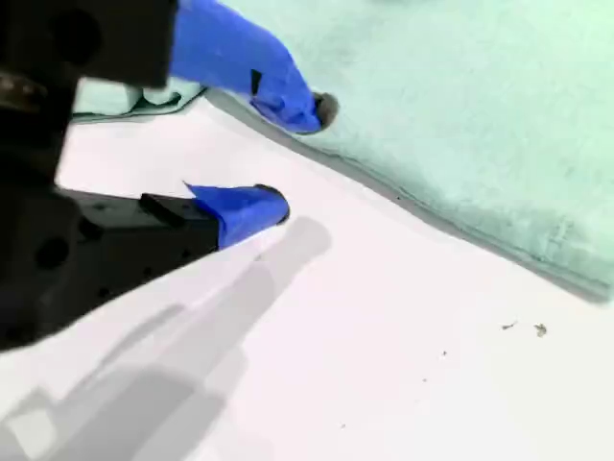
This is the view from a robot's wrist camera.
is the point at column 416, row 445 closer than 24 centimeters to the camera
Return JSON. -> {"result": true}
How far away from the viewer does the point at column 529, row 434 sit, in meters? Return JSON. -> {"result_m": 0.095}
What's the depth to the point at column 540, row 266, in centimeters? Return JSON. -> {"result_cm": 12.0}
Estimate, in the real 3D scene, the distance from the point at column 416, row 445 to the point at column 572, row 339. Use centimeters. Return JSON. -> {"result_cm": 4.8}
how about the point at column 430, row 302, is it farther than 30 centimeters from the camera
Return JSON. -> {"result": false}
